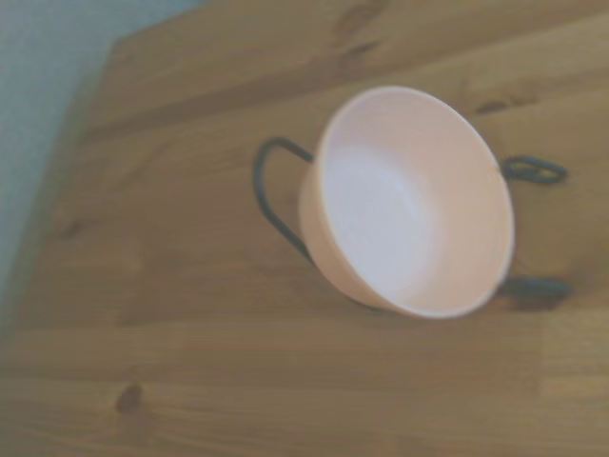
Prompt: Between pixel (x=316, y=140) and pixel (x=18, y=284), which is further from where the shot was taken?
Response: pixel (x=18, y=284)

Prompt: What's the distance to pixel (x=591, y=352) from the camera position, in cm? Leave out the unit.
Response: 28.8

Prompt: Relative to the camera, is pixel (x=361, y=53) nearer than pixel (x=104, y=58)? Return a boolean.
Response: true

